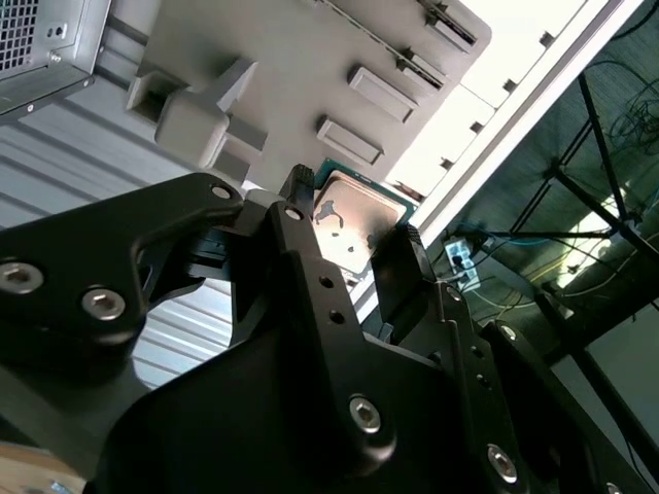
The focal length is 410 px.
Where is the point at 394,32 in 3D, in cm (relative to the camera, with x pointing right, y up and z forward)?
(5.0, 15.9, 30.2)

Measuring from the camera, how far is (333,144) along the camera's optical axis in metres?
0.337

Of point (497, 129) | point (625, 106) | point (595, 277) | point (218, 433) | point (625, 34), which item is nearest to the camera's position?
point (218, 433)

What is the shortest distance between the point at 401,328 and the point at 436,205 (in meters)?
0.282

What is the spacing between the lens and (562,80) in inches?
12.83

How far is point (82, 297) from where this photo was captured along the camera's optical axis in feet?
0.207

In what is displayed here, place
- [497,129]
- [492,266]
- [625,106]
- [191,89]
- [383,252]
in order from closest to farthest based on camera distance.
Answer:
1. [383,252]
2. [191,89]
3. [497,129]
4. [625,106]
5. [492,266]

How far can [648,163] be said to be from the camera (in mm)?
1257

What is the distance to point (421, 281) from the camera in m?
0.128

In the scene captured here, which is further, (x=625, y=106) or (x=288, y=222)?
(x=625, y=106)

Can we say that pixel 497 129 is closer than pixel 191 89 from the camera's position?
No

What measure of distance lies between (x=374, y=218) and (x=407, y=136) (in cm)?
22.0

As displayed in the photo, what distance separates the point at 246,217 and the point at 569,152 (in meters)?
1.360

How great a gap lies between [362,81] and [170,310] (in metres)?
0.324

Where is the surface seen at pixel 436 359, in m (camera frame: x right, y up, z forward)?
(0.026, -0.028, 0.098)

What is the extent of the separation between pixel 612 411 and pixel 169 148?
1325mm

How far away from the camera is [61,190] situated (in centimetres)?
37.7

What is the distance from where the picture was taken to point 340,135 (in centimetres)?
33.6

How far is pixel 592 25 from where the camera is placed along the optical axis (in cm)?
30.6

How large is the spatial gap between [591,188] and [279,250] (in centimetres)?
147.3

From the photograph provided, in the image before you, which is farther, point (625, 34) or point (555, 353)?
point (555, 353)

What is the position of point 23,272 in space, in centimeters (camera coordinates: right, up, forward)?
(-4.7, -0.4, 6.2)

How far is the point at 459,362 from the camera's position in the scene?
3.50 inches
